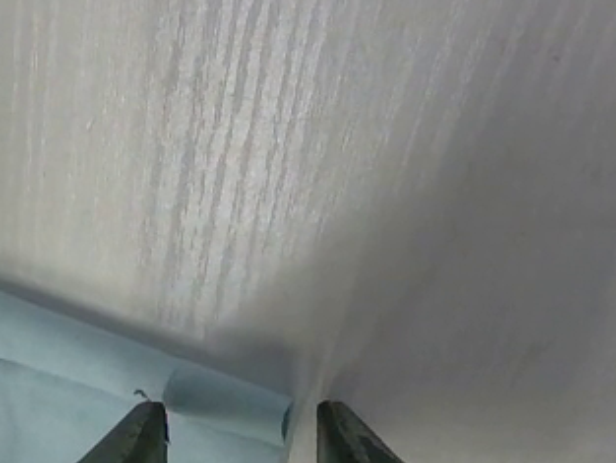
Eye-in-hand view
<question>I'd like to know the distance between the surface at (x=32, y=101) and the surface at (x=491, y=209). In metres, please.</question>
<answer>0.086 m</answer>
<question>Between the surface at (x=119, y=77) and the surface at (x=178, y=0), how far is it? In metres, please.</question>
<answer>0.018 m</answer>
<question>depth from camera for the surface at (x=416, y=227)
In metres, please.</question>
<answer>0.133 m</answer>
<question>Is the surface at (x=491, y=209) nearer than 0.3 m to the camera or not? (yes/no)</question>
<answer>yes</answer>
<question>Say the depth of the surface at (x=119, y=77). In metres, please.</question>
<answer>0.139 m</answer>
<question>how far between the surface at (x=388, y=73) and the surface at (x=416, y=227)
In metres, please.</question>
<answer>0.025 m</answer>
<question>Camera distance of the surface at (x=388, y=73)? In metres, please.</question>
<answer>0.127 m</answer>
